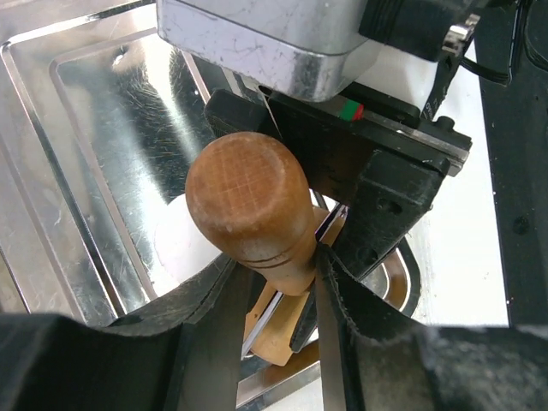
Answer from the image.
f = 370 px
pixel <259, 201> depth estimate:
3 inches
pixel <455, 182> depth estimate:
11 inches
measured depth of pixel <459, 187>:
11 inches
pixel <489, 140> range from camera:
12 inches
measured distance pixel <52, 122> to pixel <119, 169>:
2 inches
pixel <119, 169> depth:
10 inches
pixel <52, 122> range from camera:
10 inches
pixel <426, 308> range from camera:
11 inches
